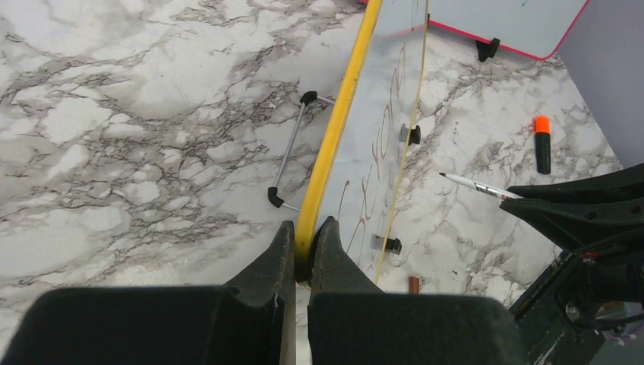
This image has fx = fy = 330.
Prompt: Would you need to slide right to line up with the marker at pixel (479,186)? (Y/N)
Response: Y.

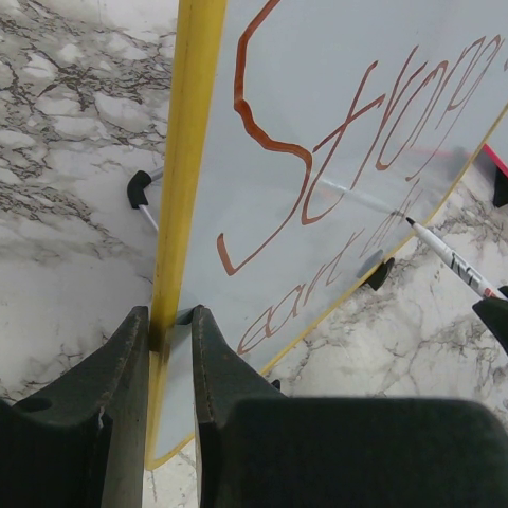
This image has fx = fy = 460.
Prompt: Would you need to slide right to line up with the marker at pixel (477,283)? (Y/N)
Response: Y.

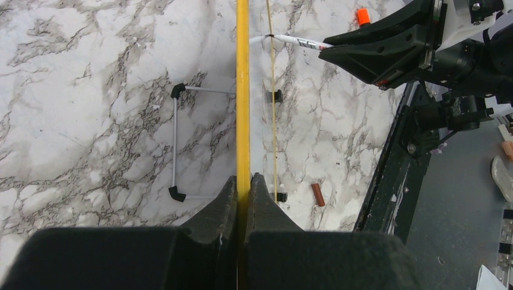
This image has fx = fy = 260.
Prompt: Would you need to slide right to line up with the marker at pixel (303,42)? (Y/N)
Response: Y.

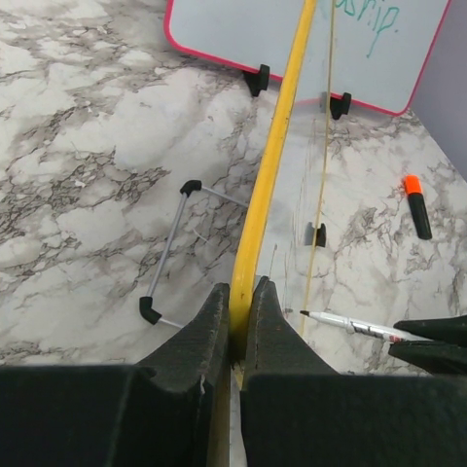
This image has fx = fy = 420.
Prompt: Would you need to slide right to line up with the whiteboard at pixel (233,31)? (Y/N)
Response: N.

